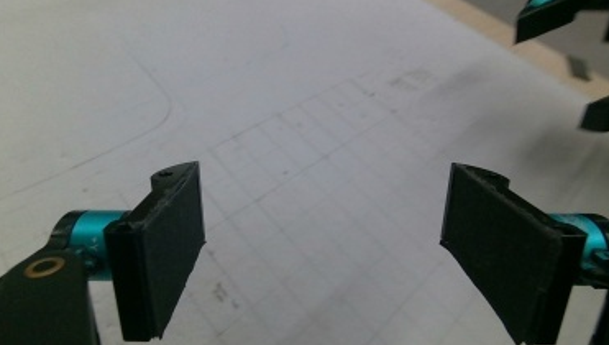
- In this image, is the point at (x=153, y=48) over 60cm away from the camera?
- no
- What's the depth to the point at (x=228, y=50)? Roughly is fine. Reply in plain English.
- The point at (x=228, y=50) is at a depth of 29cm.
- What's the z-distance of the point at (x=137, y=89) from the camera? Roughly is fine. Reply in plain English.
- The point at (x=137, y=89) is at a depth of 25cm.
